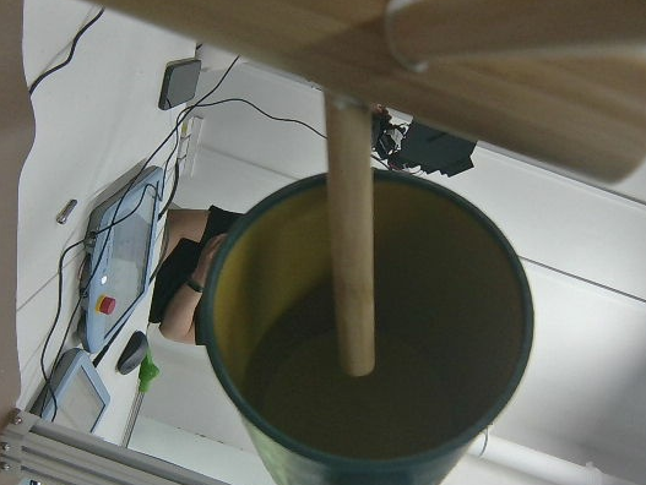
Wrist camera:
the thin peg near (353, 265) distance from lens: 13 centimeters
measured depth of point (85, 114): 74 centimeters
point (309, 429) vs point (341, 224) depth delta: 5 centimeters
farther one between point (281, 363) and point (23, 331): point (23, 331)
point (253, 297)/point (595, 391) closer to camera: point (253, 297)
the thin peg near (353, 265) to point (253, 297) dist: 4 centimeters
